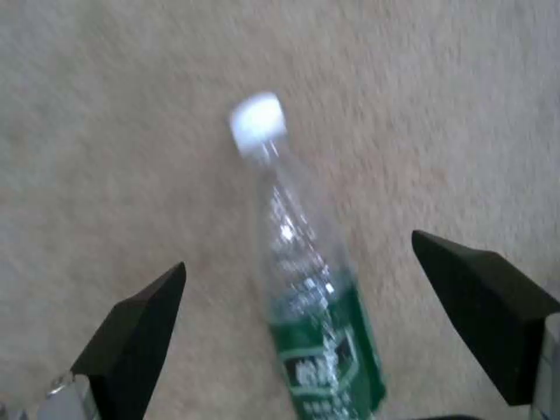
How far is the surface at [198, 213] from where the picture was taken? 18.1 cm.
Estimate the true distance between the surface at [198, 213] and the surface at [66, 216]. 7.3 cm.
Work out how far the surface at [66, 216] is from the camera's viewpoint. 16.2 cm.
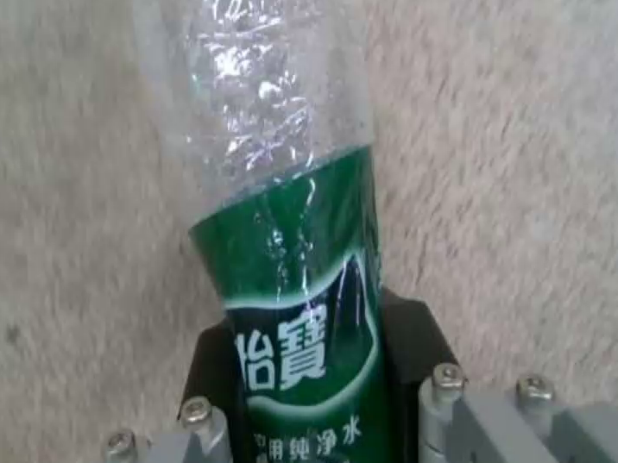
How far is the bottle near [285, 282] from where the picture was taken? 9.3 cm.
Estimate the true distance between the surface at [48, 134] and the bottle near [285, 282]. 8.9 cm.
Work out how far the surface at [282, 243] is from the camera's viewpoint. 9.2 cm.
